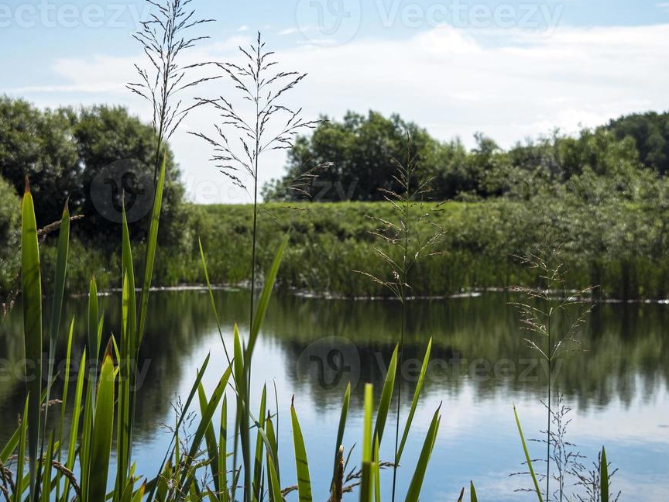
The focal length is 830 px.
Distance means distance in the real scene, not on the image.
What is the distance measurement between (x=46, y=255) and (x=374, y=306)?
411cm

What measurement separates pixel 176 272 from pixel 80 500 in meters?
11.9

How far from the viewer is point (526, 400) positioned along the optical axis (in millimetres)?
5914

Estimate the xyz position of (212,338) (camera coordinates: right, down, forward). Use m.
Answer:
(-1.23, 0.89, 8.38)

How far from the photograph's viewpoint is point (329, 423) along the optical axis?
516 centimetres

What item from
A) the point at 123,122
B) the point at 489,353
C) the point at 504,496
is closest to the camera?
the point at 504,496

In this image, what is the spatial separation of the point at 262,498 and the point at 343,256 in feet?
34.8

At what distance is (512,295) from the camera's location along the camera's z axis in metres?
11.4

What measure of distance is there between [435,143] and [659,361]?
720 inches

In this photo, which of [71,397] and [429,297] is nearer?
[71,397]

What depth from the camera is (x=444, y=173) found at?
2035cm

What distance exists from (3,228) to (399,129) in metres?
15.8

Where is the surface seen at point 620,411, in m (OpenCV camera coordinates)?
(1.98, 1.11, 5.82)

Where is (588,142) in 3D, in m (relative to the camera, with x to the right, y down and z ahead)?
(8.01, -3.44, 26.19)

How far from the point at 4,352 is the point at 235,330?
6567mm

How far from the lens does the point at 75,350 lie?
7.01m

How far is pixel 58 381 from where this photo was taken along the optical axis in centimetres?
614

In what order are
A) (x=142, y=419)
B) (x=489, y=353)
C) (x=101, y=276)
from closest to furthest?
(x=142, y=419) < (x=489, y=353) < (x=101, y=276)

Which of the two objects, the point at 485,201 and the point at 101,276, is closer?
the point at 101,276

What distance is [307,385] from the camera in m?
6.33

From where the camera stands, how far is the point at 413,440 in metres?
4.51

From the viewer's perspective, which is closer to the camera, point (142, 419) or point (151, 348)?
point (142, 419)

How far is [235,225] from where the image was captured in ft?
55.0
